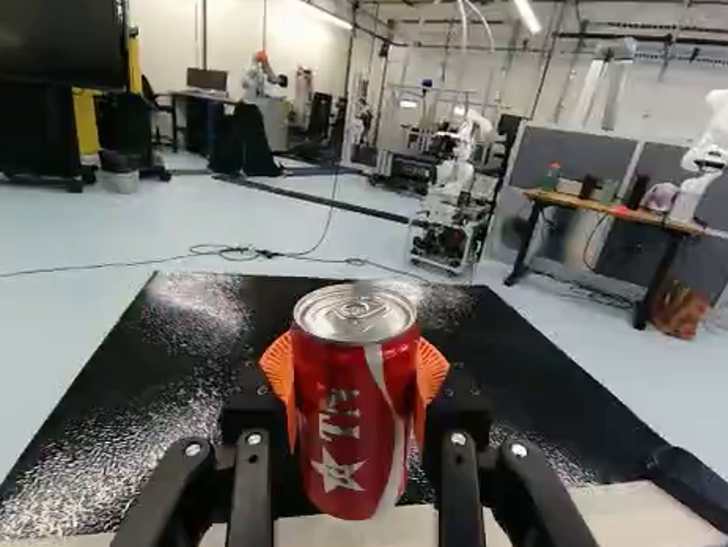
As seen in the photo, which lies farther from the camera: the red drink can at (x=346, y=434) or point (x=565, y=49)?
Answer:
point (x=565, y=49)
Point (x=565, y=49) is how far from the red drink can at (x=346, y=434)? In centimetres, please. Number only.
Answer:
870.1
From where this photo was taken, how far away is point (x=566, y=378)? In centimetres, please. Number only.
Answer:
38.4
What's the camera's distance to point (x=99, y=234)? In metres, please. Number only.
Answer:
2.605
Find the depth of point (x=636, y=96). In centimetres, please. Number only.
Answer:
670.0
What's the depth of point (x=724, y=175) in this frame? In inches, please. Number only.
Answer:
105.8
